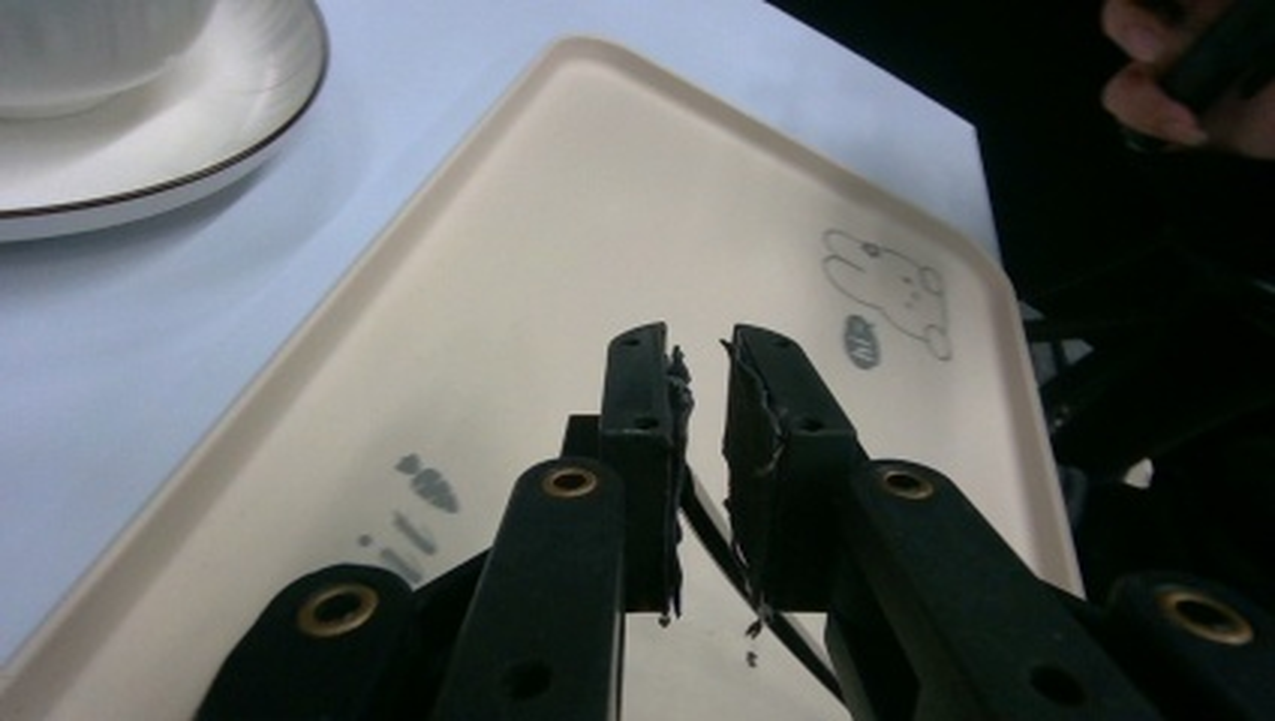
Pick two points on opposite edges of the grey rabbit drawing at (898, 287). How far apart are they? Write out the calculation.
Actual span: about 7.4 cm
Edge pixels: (825, 237), (949, 322)
Span in the image = sqrt((949 - 825)^2 + (322 - 237)^2) = 150 px
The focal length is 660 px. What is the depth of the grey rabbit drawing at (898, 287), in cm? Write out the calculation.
Distance from the camera = focal length * actual span / span in the image = 660 * 7.4 / 150 = 32.6 cm
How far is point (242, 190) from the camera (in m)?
0.207
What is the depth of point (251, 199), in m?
0.206
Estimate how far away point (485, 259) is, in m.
0.225
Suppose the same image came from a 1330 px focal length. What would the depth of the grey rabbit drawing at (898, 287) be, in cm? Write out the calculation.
Distance from the camera = focal length * actual span / span in the image = 1330 * 7.4 / 150 = 65.6 cm
